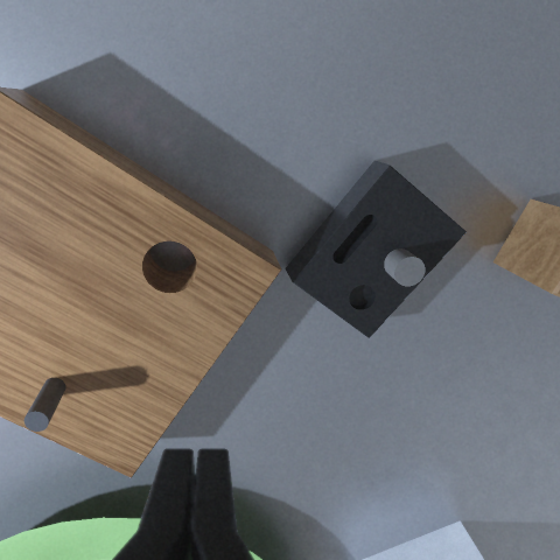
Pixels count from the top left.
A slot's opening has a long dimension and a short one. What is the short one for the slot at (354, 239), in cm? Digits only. 0.7
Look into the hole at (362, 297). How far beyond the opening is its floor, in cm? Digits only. 0.5
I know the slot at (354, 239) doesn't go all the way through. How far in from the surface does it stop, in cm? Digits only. 0.8
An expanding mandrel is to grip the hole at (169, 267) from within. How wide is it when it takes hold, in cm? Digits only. 2.3
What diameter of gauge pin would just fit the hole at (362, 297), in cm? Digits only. 1.2
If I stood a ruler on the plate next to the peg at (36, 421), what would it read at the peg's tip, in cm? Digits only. 2.6
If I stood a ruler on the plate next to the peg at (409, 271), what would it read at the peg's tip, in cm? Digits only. 1.2
